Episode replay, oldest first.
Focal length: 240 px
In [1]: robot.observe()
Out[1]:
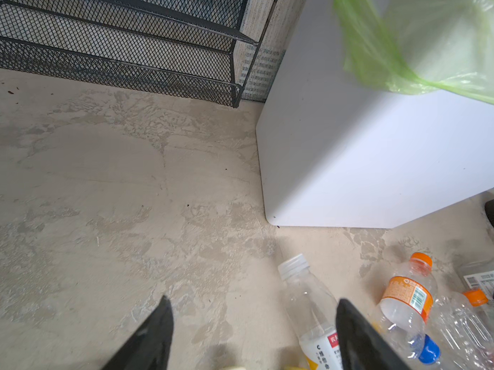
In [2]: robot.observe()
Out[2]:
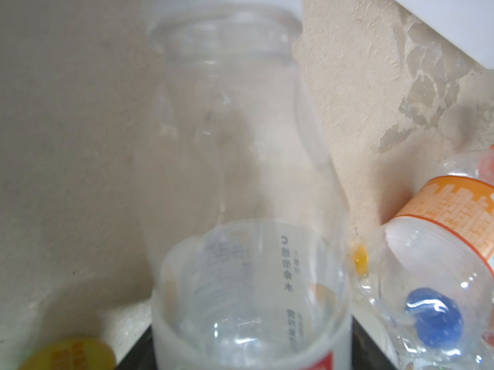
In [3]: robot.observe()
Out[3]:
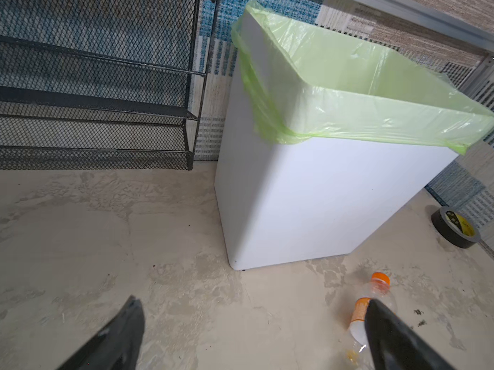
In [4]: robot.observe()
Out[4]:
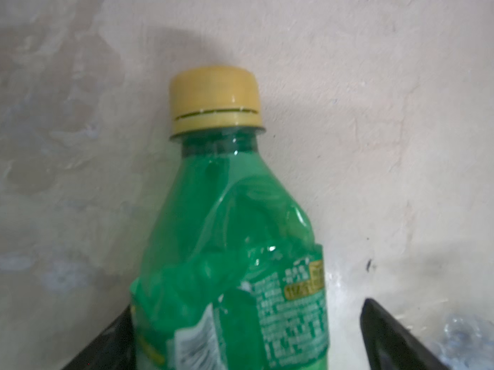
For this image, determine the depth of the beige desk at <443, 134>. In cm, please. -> Close to 12.4 cm.
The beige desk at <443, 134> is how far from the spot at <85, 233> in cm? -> 17.5 cm or so.
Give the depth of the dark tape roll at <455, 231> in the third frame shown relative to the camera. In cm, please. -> 59.0 cm from the camera.
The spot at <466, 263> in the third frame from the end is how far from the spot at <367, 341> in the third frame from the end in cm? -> The distance is about 8.8 cm.
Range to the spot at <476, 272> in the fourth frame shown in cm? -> About 14.3 cm.
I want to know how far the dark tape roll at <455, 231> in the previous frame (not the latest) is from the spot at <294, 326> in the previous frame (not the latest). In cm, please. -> Looks like 51.1 cm.
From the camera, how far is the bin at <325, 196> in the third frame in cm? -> Approximately 29.9 cm.
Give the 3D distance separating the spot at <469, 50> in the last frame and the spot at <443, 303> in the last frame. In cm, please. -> Roughly 13.4 cm.
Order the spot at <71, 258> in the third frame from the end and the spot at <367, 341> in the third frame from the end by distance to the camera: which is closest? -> The closer one is the spot at <367, 341> in the third frame from the end.
